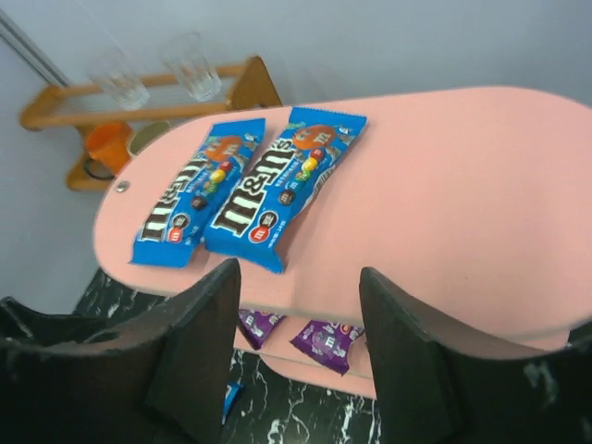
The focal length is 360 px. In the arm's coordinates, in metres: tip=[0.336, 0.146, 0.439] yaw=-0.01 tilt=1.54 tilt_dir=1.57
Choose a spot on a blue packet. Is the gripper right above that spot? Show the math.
Blue packet: at (169, 235)
Going straight down, the gripper lands at: (334, 328)
Error right in the image ≈ -0.103 m
Error up in the image ≈ 0.070 m
Image right, in the arm's axes = (cos(yaw), sin(yaw)) = (cos(-0.01), sin(-0.01)) = (1.000, -0.010)
Image up, in the arm's axes = (-sin(yaw), cos(yaw)) = (0.010, 1.000)
Move = error right * image right + error up * image up = -0.103 * (1.000, -0.010) + 0.070 * (0.010, 1.000) = (-0.102, 0.071) m
New position = tip + move = (0.336, 0.146) + (-0.102, 0.071) = (0.234, 0.217) m
Length of the move = sqrt((-0.102)^2 + 0.071^2) = 0.124 m
Lined up (within 0.02 m)? 0.124 >= 0.02, so no
